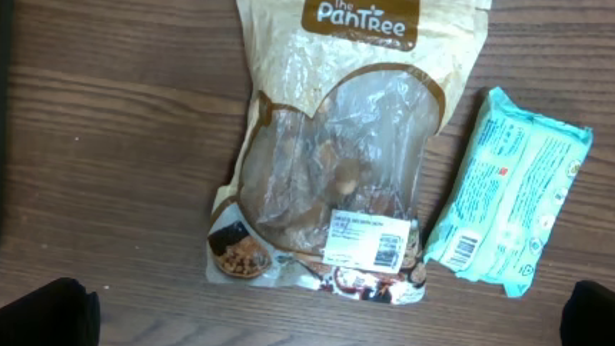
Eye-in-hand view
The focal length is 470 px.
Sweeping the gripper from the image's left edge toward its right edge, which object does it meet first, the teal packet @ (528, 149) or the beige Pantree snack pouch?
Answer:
the beige Pantree snack pouch
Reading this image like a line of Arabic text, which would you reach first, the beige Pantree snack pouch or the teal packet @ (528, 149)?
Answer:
the teal packet
